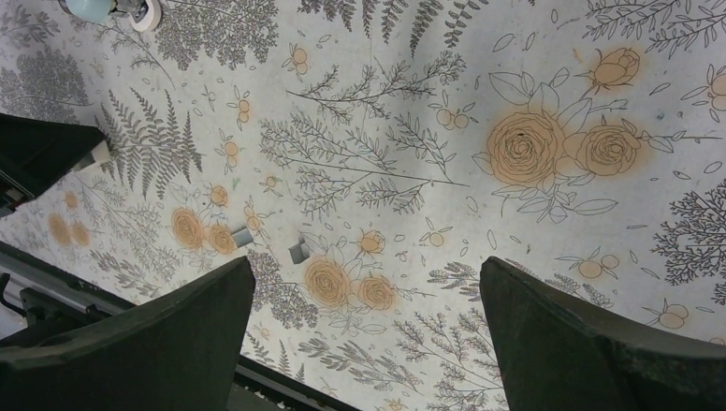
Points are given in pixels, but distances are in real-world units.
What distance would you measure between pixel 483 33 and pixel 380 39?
0.198 feet

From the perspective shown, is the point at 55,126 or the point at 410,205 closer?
the point at 410,205

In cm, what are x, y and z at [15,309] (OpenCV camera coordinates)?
(-47.4, 14.2, 54.9)

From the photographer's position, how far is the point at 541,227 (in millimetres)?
231

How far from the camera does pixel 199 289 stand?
0.104 meters

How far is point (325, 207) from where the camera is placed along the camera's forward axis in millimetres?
293

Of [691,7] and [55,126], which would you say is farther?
[55,126]

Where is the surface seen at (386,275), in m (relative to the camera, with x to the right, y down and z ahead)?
(0.017, 0.050, 0.285)

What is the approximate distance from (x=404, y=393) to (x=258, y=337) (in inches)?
5.54

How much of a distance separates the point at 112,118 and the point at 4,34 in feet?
0.537

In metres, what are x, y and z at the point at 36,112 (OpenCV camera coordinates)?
(-0.340, -0.096, 0.422)

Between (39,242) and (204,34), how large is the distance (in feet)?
1.253

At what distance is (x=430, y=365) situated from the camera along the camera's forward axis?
11.41 inches

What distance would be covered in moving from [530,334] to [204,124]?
11.63 inches

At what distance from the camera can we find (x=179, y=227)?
1.219 feet

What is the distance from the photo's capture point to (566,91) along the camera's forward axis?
0.679 feet

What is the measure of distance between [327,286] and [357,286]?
2.7cm

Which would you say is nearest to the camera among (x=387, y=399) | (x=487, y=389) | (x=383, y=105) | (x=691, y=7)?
(x=691, y=7)

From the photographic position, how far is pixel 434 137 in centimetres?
24.4

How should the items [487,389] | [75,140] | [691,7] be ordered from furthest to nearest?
[75,140]
[487,389]
[691,7]

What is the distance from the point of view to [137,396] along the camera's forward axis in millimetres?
75

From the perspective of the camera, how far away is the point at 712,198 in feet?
0.628

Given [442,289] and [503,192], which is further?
[442,289]
